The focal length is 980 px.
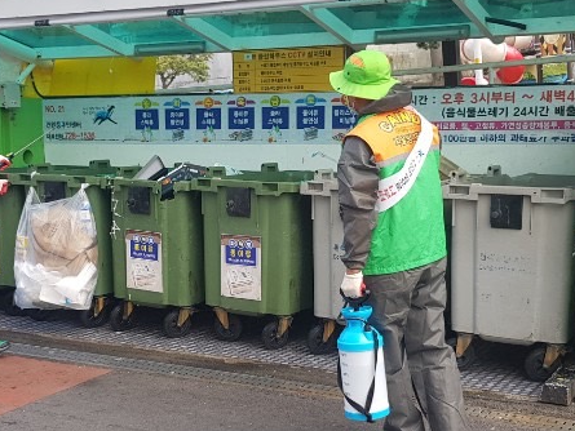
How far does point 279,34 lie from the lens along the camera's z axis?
24.6 feet

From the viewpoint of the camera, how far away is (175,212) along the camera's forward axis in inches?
260

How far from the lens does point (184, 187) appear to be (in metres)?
6.53

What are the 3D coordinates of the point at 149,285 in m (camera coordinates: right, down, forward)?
(-0.96, 0.49, 6.72)

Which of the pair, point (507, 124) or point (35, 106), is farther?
point (35, 106)

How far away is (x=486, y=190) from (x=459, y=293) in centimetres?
64

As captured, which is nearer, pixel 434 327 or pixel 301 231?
pixel 434 327

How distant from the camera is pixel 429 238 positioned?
4247 millimetres

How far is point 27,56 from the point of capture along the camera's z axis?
850 centimetres

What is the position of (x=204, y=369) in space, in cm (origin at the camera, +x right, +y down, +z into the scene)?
(-51, 95, 596)

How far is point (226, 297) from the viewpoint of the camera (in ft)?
21.2

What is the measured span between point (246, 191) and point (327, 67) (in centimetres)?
153

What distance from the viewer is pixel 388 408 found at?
14.1 feet

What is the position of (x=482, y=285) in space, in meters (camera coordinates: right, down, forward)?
(1.11, 0.40, 5.62)

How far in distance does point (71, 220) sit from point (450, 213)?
2667 millimetres

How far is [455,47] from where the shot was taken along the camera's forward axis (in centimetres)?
1015

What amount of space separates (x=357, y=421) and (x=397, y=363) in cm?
45

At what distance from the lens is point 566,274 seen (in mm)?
5367

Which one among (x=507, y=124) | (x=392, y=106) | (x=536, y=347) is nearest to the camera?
(x=392, y=106)

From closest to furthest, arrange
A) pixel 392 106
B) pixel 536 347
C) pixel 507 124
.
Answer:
pixel 392 106 → pixel 536 347 → pixel 507 124

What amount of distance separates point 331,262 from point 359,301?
73.4 inches

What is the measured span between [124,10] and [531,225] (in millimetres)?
3052

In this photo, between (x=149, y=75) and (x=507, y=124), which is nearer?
(x=507, y=124)
